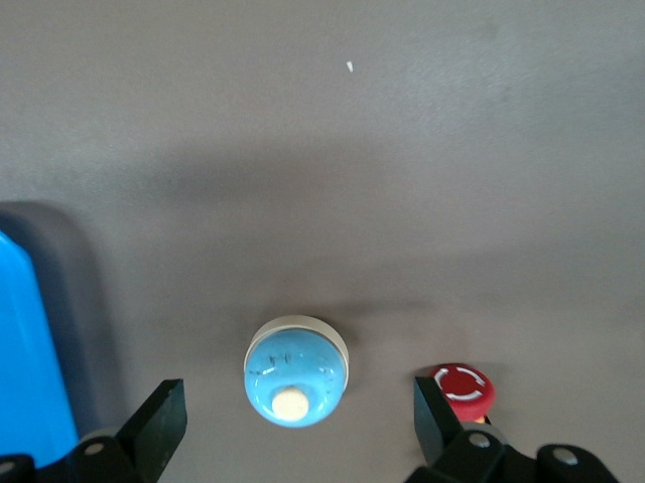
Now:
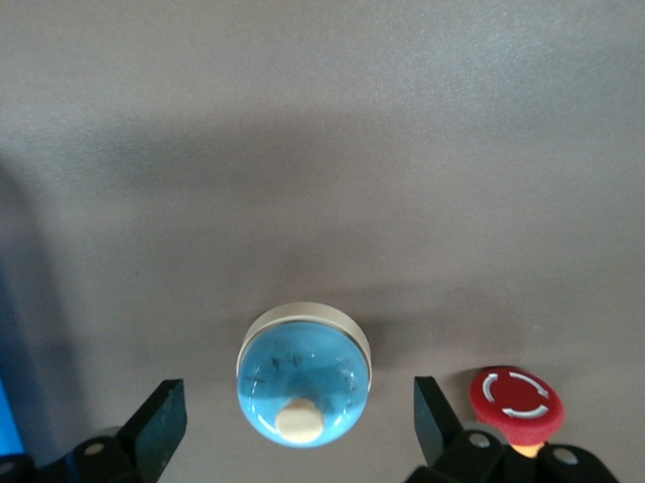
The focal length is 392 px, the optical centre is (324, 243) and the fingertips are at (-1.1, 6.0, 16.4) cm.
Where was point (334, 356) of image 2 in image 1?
[316, 355]
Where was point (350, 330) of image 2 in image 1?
[330, 335]
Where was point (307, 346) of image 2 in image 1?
[296, 348]
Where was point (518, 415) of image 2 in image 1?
[459, 398]
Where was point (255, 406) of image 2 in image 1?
[257, 394]
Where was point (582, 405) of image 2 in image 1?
[510, 390]
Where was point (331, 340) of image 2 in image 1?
[314, 343]
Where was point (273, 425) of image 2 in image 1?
[271, 408]
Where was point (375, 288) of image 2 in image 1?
[354, 299]
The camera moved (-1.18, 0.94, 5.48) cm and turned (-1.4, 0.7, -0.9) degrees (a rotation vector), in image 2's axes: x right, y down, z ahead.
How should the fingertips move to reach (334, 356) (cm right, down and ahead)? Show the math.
Same point in image 1: (316, 355)
Lens distortion: small
With the camera's turn undone = (316, 355) rotated by (1.4, -0.7, 0.9) degrees = (310, 345)
Parallax in x = 310 - 334 = -24 px
Pixels from centre = 310 - 324 = -14 px
Depth = (focal length × move right - pixels from centre × move ahead) / parallax = (392 × (-1.18) - (-14) × 5.48) / (-24) = (-462.56 - (-76.72)) / (-24) = -385.84 / (-24) = 16.1 cm
Right of the camera = (x - centre x) × depth / focal length = (334 - 324) × 16.1 / 392 = 0.4 cm
Down from the camera = (y - centre y) × depth / focal length = (356 - 243) × 16.1 / 392 = 4.6 cm
Offset = (right, down, depth) - fingertips = (0.4, 4.6, 16.1) - (-1.1, 6.0, 16.4) = (1.5, -1.4, -0.3) cm
Between the fingers? maybe
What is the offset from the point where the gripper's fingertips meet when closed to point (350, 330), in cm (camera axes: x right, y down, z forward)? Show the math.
Same point in image 1: (330, 335)
Lens distortion: small
With the camera's turn undone = (330, 335) rotated by (1.4, -0.7, 0.9) degrees = (324, 325)
Parallax in x = 324 - 350 = -26 px
Pixels from centre = 324 - 324 = 0 px
Depth = (focal length × move right - pixels from centre × move ahead) / parallax = (392 × (-1.18) - 0 × 5.48) / (-26) = (-462.56 - 0) / (-26) = -462.56 / (-26) = 17.8 cm
Right of the camera = (x - centre x) × depth / focal length = (350 - 324) × 17.8 / 392 = 1.2 cm
Down from the camera = (y - centre y) × depth / focal length = (330 - 243) × 17.8 / 392 = 4.0 cm
Offset = (right, down, depth) - fingertips = (1.2, 4.0, 17.8) - (-1.1, 6.0, 16.4) = (2.3, -2.0, 1.4) cm
Between the fingers? no
